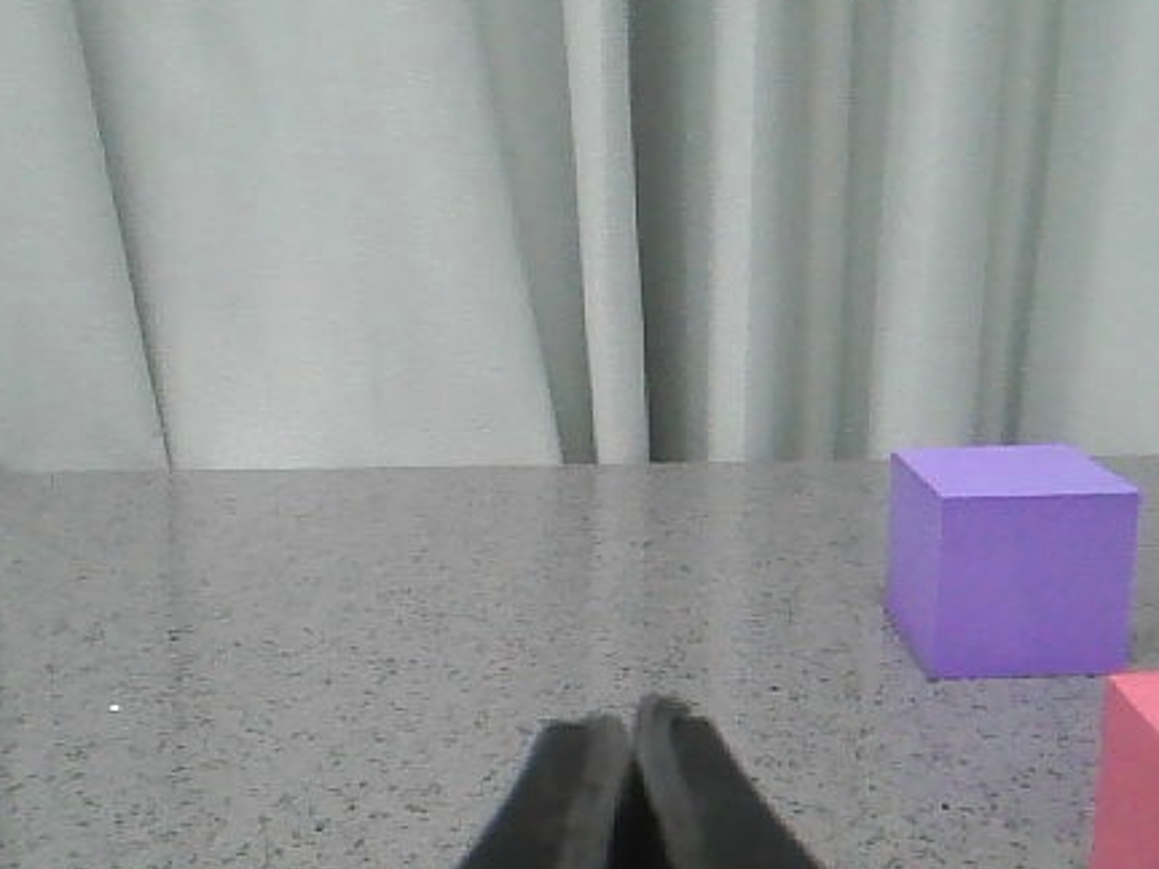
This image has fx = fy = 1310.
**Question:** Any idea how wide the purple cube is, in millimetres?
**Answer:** 80

